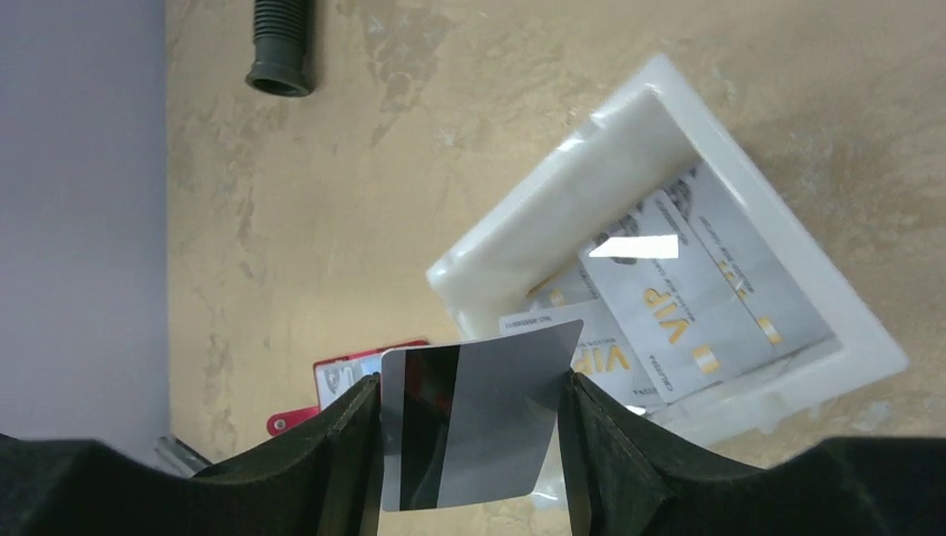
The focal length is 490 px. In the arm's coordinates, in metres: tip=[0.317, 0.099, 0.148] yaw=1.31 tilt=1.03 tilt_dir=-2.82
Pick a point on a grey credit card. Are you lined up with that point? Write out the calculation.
Grey credit card: pixel (491, 430)
Spot straight below the gripper: (636, 326)
Error right in the image ≈ 0.016 m, ignoring height (the point only appears left of the landing spot because of the viewpoint)
Error up in the image ≈ -0.014 m
Image right, in the arm's axes = (cos(yaw), sin(yaw)) = (cos(1.31), sin(1.31)) = (0.258, 0.966)
Image up, in the arm's axes = (-sin(yaw), cos(yaw)) = (-0.966, 0.258)
Move = error right × image right + error up × image up = 0.016 × (0.258, 0.966) + (-0.014) × (-0.966, 0.258) = (0.018, 0.012) m
Target = tip + move = (0.317, 0.099) + (0.018, 0.012) = (0.335, 0.111) m
Length of the move = √(0.018² + 0.012²) = 0.022 m
Lined up (within 0.02 m)? 0.022 ≥ 0.02, so no
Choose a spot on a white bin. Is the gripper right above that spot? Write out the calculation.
White bin: pixel (558, 207)
Spot straight below the gripper: (636, 326)
Error right in the image ≈ -0.017 m
Error up in the image ≈ 0.055 m
Image right, in the arm's axes = (cos(yaw), sin(yaw)) = (cos(1.31), sin(1.31)) = (0.258, 0.966)
Image up, in the arm's axes = (-sin(yaw), cos(yaw)) = (-0.966, 0.258)
Move = error right × image right + error up × image up = -0.017 × (0.258, 0.966) + 0.055 × (-0.966, 0.258) = (-0.058, -0.002) m
Target = tip + move = (0.317, 0.099) + (-0.058, -0.002) = (0.259, 0.097) m
Length of the move = √((-0.058)² + (-0.002)²) = 0.058 m
Lined up (within 0.02 m)? 0.058 ≥ 0.02, so no
